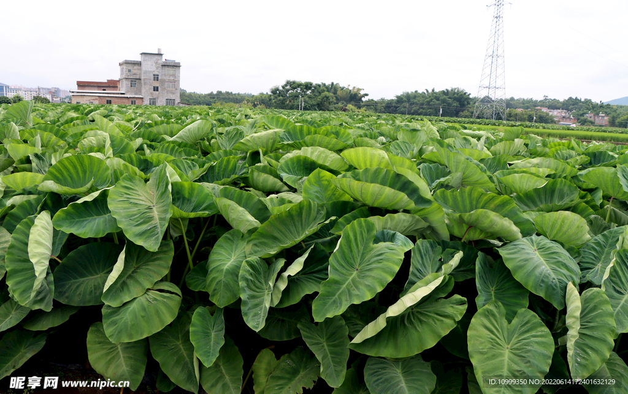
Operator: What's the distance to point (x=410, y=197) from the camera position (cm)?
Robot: 157 centimeters.
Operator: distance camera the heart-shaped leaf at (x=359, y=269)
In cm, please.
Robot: 154 centimeters.
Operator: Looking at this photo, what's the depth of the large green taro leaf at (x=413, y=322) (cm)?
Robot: 154 centimeters.
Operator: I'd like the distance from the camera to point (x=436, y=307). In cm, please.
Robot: 154 centimeters.
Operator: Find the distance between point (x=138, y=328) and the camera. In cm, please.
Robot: 156 centimeters.
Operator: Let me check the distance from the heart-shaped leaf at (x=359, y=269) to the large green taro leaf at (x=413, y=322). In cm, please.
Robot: 28 centimeters.
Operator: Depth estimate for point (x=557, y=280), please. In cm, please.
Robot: 153 centimeters.
